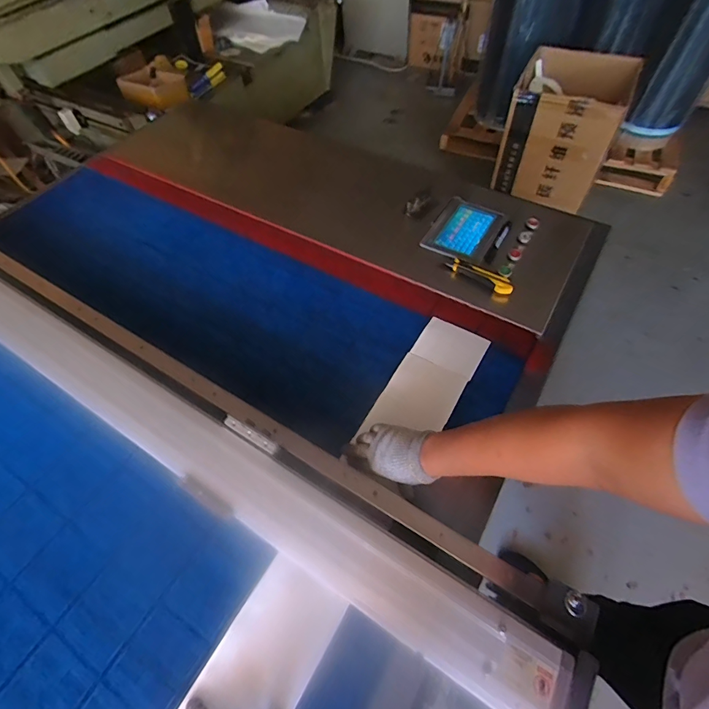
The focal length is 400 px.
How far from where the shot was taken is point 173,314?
2.755ft

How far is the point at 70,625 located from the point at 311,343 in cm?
55.4

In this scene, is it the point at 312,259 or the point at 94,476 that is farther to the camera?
the point at 312,259

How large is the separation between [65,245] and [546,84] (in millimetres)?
2341

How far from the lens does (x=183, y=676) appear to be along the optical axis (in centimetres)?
52.1

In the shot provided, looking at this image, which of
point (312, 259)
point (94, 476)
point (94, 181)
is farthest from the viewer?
point (94, 181)

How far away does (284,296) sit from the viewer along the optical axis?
853 mm

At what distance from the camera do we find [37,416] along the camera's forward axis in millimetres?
743

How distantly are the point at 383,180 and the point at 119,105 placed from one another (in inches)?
65.17

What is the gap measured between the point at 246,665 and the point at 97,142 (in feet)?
8.216

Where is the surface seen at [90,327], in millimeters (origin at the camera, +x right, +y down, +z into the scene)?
(-483, -50, 731)

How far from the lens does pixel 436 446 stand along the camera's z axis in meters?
0.502

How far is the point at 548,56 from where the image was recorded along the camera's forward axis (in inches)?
82.12

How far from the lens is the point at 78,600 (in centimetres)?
57.4

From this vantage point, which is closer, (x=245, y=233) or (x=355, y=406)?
(x=355, y=406)

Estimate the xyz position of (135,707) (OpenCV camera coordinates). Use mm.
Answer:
(-272, 439, 497)

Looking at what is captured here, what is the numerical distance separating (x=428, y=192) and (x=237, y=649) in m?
1.012

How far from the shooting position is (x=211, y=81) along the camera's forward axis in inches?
82.09

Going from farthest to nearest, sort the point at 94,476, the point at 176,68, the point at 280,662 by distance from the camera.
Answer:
1. the point at 176,68
2. the point at 94,476
3. the point at 280,662

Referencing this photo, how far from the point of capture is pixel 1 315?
73.0cm

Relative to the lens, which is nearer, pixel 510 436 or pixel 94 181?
pixel 510 436

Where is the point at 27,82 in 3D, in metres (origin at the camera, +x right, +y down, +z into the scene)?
(-1.566, -1.302, 1.912)

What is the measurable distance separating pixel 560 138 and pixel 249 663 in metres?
2.152
